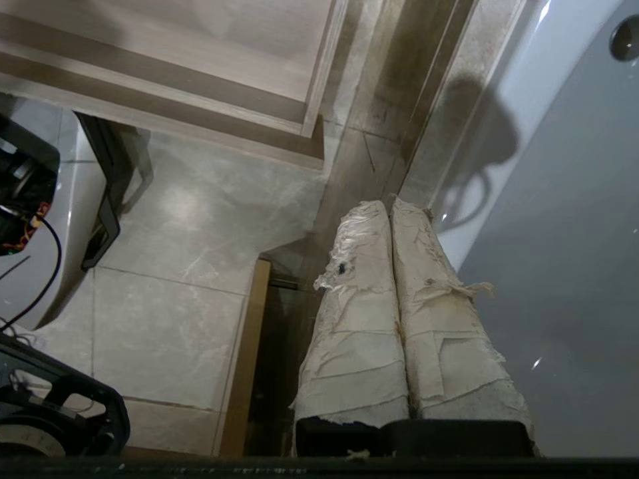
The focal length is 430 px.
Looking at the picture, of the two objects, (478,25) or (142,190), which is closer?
(478,25)

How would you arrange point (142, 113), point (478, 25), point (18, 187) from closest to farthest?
point (478, 25), point (142, 113), point (18, 187)

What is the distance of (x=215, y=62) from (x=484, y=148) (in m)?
0.481

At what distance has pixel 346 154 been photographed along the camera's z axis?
909mm

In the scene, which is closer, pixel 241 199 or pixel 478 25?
pixel 478 25

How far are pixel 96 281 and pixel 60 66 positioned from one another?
0.684 metres

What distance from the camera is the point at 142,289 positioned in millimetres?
1234

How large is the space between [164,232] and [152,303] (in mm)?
232

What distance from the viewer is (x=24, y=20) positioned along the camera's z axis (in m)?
0.696

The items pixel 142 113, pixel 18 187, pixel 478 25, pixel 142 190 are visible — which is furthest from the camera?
pixel 142 190

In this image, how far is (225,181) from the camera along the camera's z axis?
111.1cm

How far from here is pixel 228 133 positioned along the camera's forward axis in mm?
643

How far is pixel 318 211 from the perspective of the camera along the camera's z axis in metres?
1.145

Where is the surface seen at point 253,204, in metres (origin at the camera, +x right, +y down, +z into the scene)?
(-0.169, -0.092, 1.141)

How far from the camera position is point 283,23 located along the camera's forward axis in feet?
2.269

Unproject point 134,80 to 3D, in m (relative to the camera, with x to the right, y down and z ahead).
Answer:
(-0.290, -0.252, 0.694)

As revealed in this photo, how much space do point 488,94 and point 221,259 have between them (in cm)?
90.6

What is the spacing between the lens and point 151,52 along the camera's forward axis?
0.718 metres

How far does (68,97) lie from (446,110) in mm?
528

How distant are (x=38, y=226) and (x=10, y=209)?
5.8 centimetres

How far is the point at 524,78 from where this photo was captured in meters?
0.425

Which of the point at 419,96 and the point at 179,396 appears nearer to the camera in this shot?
the point at 419,96

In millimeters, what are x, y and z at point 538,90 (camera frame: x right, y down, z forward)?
(231, -157, 431)
